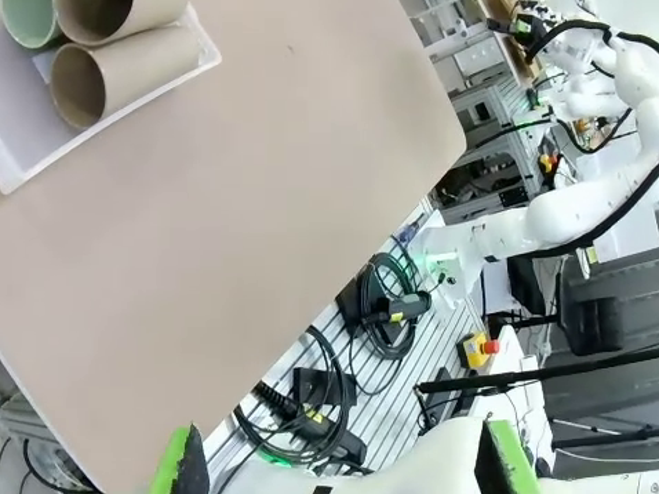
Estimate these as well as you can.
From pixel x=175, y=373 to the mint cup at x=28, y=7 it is 41.5 cm.
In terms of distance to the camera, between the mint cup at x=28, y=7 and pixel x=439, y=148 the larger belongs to pixel x=439, y=148.
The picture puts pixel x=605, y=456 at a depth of 247.5 cm.
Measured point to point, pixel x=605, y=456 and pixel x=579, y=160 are 174.1 cm apart.
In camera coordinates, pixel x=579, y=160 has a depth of 254.6 cm.
